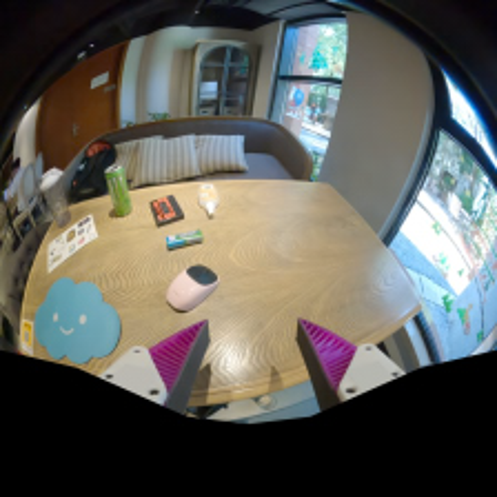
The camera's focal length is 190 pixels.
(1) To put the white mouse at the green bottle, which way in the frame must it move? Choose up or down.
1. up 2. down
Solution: 1
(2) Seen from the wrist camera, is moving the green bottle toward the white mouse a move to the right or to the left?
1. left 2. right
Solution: 2
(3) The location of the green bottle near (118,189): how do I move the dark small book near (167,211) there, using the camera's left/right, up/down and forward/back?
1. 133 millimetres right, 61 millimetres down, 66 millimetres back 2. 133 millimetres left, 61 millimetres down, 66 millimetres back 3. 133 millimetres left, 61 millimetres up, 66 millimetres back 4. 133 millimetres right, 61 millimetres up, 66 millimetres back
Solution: 3
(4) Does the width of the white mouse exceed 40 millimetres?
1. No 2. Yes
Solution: 2
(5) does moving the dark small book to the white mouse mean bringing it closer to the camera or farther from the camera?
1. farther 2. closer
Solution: 2
